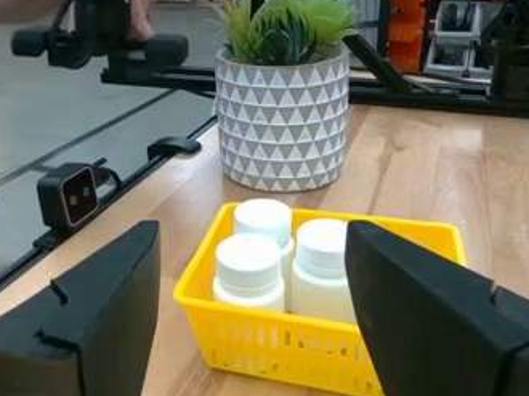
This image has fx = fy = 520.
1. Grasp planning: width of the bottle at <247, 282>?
About 1.3 inches.
